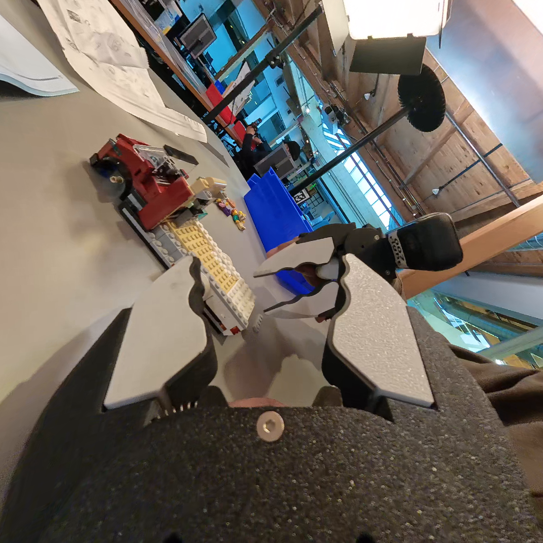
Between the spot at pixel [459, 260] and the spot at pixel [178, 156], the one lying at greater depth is the spot at pixel [178, 156].
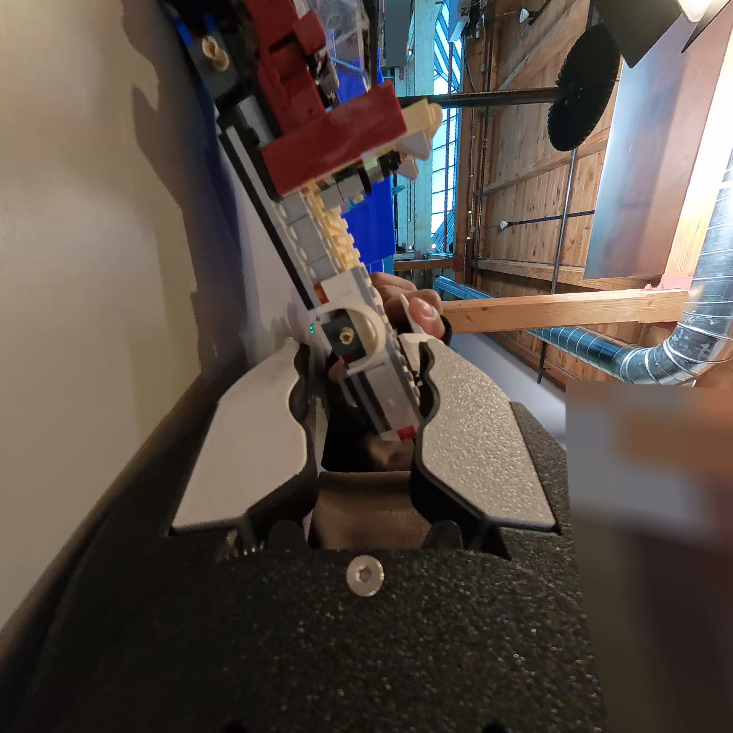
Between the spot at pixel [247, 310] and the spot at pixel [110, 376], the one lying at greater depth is the spot at pixel [247, 310].
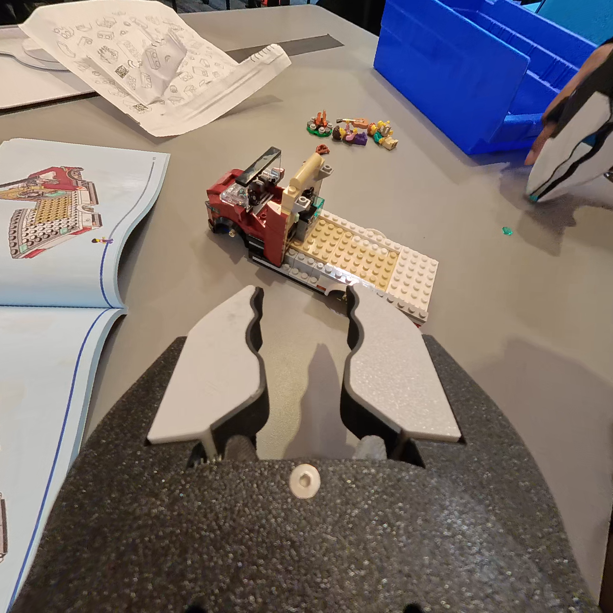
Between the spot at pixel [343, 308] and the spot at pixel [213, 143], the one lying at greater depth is the spot at pixel [213, 143].
